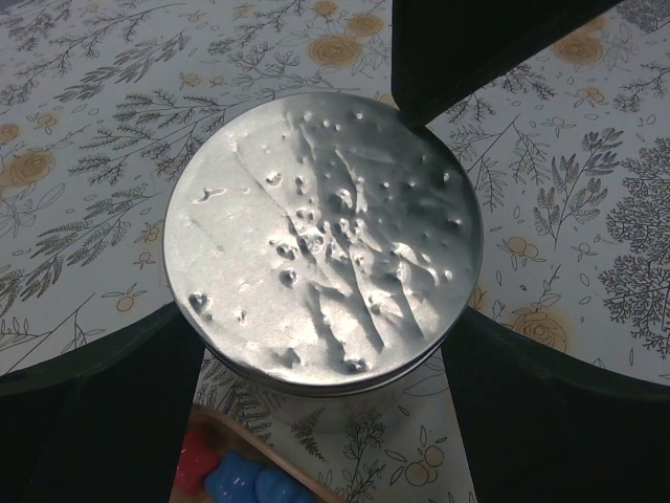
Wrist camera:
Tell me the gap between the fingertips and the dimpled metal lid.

5.1 cm

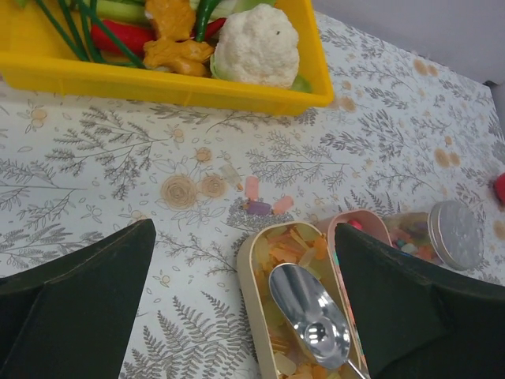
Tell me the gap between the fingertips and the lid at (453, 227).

32.9 cm

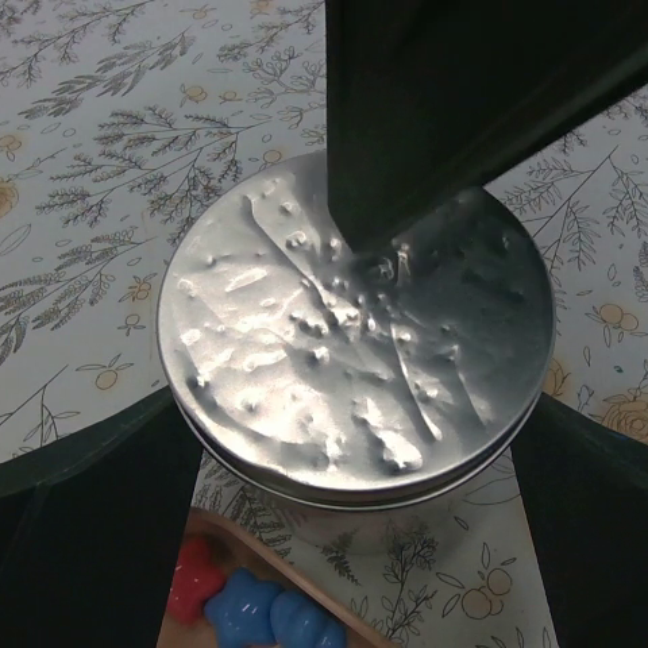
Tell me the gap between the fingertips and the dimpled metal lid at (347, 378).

4.9 cm

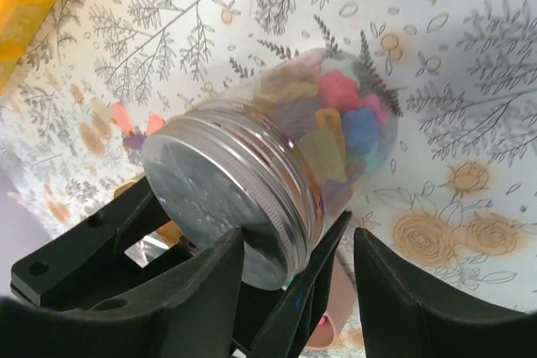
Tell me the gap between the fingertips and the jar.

3.8 cm

